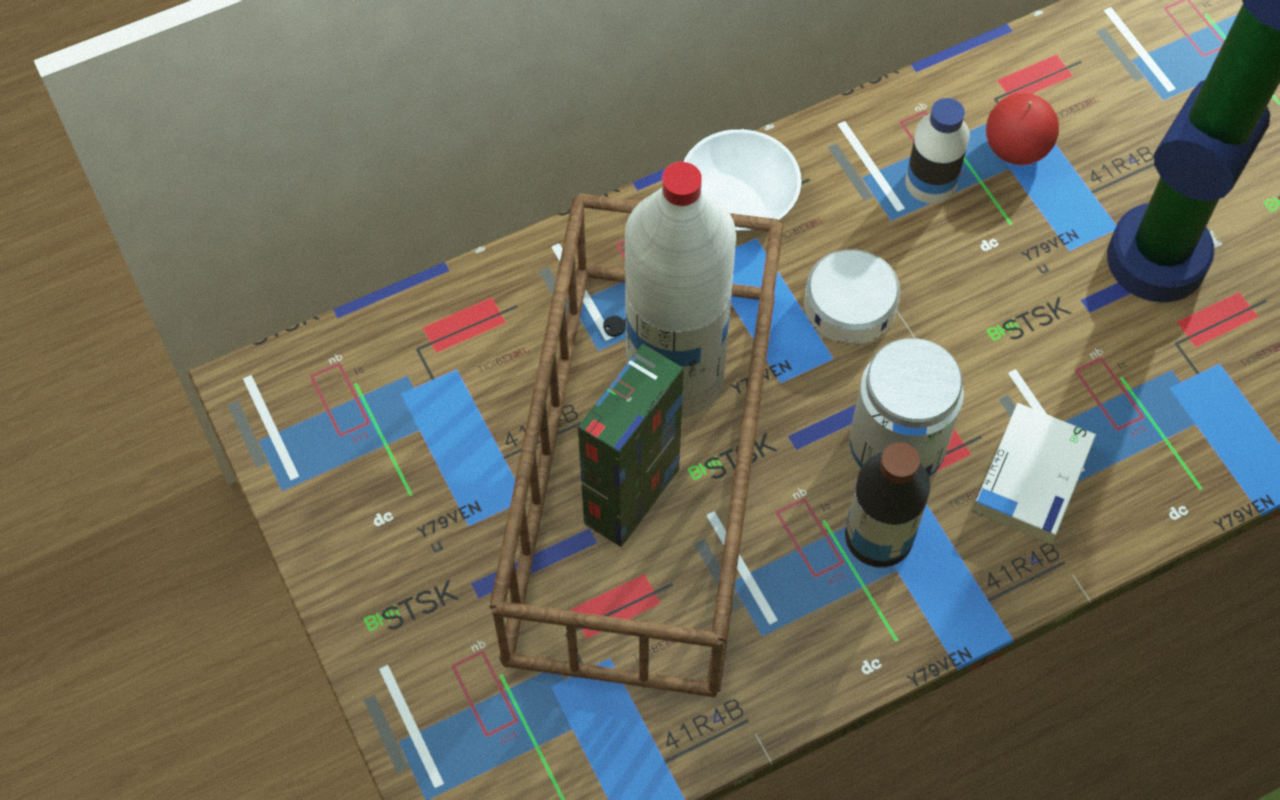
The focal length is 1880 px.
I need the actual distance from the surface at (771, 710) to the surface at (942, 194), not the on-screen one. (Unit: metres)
0.53 m.
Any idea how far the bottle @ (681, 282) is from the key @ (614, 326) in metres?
0.25 m.
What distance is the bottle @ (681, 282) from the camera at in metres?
1.46 m.
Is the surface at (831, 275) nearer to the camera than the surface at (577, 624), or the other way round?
The surface at (577, 624).
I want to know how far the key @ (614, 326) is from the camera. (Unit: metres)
1.71 m.
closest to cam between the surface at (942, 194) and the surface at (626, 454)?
The surface at (626, 454).
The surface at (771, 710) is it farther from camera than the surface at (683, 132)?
No.
